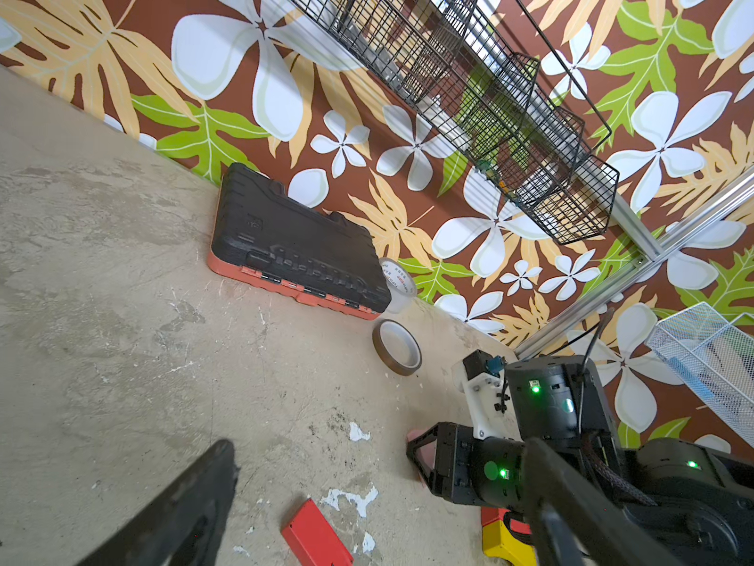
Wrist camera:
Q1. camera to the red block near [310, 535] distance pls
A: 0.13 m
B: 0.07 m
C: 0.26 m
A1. C: 0.26 m

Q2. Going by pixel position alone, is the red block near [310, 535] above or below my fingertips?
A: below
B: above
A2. A: below

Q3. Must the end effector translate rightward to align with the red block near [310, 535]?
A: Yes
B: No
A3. B: No

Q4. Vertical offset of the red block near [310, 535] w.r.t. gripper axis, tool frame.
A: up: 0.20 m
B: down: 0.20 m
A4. B: down: 0.20 m

